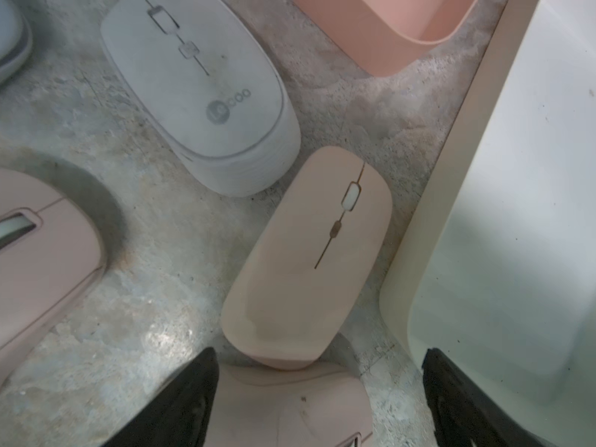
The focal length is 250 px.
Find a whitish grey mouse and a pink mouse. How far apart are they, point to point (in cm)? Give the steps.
Whitish grey mouse: at (205, 97), depth ≈ 10.1 cm
Pink mouse: at (290, 406), depth ≈ 11.2 cm
Offset in the image plane ≈ 12.8 cm
Depth offset = 11.2 − 10.1 = 1.1 cm
Straight-line distance = √(offset in the image plane² + depth offset²) = √(12.8² + 1.1²) = 12.8 cm
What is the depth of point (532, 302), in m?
0.181
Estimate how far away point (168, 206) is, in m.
0.124
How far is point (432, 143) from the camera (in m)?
0.162
